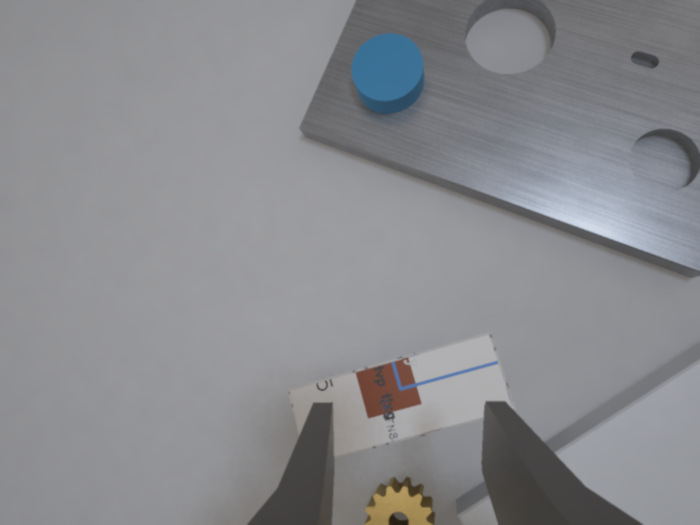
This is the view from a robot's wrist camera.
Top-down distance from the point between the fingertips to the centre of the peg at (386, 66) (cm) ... 12.3
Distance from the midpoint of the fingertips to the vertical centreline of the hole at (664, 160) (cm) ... 12.0
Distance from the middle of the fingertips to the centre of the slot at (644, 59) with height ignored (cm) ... 14.7
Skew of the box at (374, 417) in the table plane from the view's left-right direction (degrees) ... 16
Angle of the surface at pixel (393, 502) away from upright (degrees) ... 90
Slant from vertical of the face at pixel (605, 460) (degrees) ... 90
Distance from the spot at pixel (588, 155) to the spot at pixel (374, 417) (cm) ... 12.2
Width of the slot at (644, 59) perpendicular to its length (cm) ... 0.5
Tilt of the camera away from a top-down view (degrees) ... 13
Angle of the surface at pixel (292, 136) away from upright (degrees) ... 90
